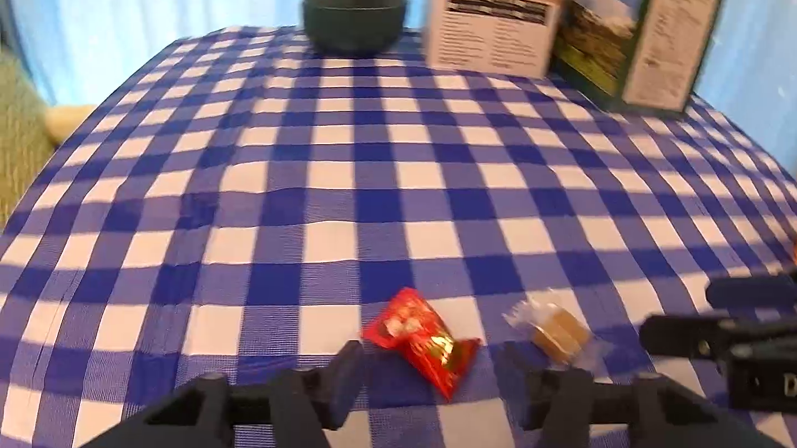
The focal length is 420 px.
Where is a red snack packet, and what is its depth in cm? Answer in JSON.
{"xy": [408, 327], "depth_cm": 16.5}
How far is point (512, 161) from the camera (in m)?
0.289
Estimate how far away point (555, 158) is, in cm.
29.9
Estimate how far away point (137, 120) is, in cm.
28.5
